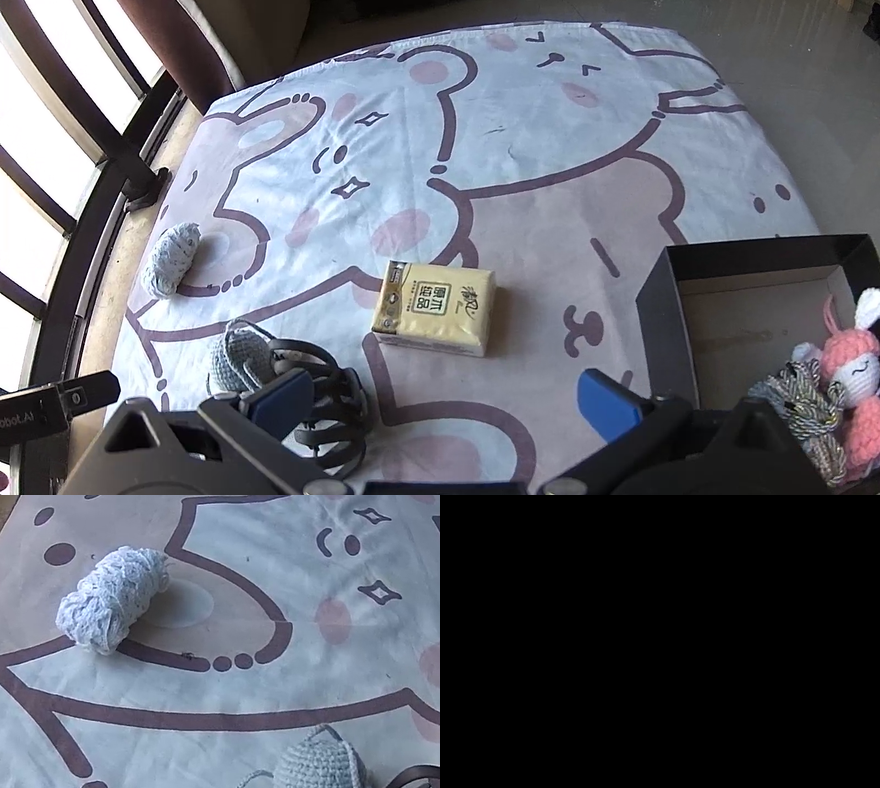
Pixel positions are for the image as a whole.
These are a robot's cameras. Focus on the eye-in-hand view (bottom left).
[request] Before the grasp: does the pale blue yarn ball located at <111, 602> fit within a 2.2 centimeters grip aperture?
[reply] Nope
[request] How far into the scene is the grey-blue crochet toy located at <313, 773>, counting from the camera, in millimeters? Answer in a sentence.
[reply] From the viewpoint of this photo, the grey-blue crochet toy located at <313, 773> is 230 millimeters away.
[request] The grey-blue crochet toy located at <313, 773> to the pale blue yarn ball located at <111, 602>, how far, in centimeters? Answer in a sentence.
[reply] The direct distance between the grey-blue crochet toy located at <313, 773> and the pale blue yarn ball located at <111, 602> works out to 15.4 centimeters.
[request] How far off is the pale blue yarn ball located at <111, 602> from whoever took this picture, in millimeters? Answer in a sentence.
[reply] The distance from the camera to the pale blue yarn ball located at <111, 602> is 291 millimeters.
